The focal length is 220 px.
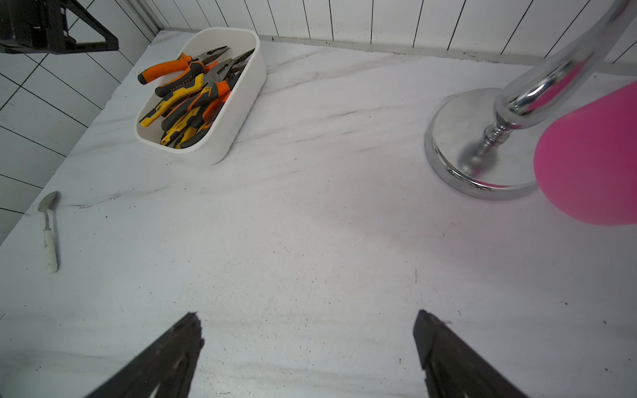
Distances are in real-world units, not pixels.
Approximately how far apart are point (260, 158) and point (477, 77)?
1.174ft

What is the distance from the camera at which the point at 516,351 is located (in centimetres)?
22.2

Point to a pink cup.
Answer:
(586, 165)

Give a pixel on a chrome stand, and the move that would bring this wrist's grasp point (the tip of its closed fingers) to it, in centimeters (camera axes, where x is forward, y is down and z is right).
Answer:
(482, 151), offset (18.4, -10.7, 21.8)

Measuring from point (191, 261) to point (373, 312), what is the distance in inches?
10.47

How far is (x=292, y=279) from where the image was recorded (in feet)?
0.97

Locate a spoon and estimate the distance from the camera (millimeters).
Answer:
(47, 228), 416 millimeters

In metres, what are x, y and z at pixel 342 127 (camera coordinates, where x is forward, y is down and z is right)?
(0.361, -0.109, 0.055)

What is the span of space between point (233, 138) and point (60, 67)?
1.536ft

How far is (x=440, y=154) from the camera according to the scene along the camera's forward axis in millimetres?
291

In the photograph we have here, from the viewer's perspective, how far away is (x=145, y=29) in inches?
24.04

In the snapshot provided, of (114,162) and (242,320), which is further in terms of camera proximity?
(114,162)

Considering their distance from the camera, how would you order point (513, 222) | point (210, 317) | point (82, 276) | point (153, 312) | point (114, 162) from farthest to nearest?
point (114, 162) → point (82, 276) → point (153, 312) → point (210, 317) → point (513, 222)

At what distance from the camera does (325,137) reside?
36.1 cm

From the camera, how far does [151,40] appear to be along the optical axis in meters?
0.63

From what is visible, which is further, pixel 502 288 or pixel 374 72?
pixel 374 72

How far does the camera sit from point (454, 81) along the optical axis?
1.139 feet

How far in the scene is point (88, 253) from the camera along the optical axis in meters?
0.39

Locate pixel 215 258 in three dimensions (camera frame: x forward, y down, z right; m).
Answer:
(0.329, 0.082, -0.139)

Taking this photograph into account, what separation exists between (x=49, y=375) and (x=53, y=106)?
508 mm
